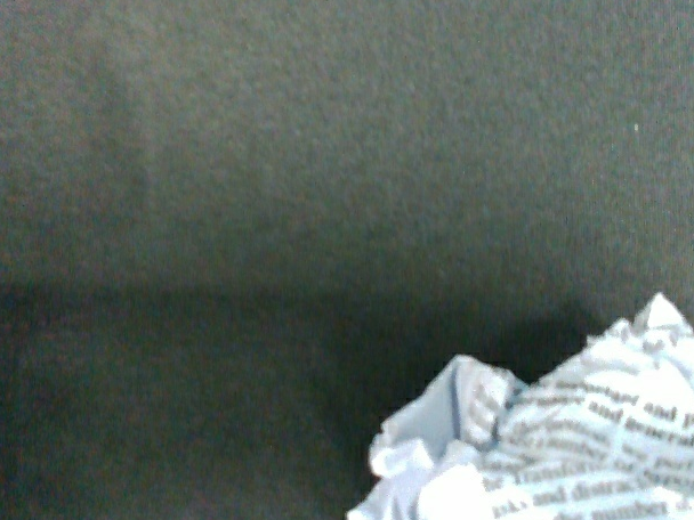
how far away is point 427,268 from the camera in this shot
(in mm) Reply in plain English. The camera sees point 427,268 at a depth of 141 millimeters.
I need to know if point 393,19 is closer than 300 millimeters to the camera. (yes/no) Yes
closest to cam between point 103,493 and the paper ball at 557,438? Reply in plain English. Looking at point 103,493 and the paper ball at 557,438, what sits nearer the lens is the paper ball at 557,438.
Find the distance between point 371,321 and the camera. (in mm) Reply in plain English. From where the picture was taken, point 371,321 is about 141 millimeters away.
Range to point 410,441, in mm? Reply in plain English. Judging by eye, point 410,441 is 117 millimeters from the camera.
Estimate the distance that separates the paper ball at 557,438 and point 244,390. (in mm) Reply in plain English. The distance from the paper ball at 557,438 to point 244,390 is 64 millimeters.
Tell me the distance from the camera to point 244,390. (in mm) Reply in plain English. The camera sees point 244,390 at a depth of 142 millimeters.
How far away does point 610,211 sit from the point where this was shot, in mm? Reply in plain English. From the viewpoint of this photo, point 610,211 is 140 millimeters away.
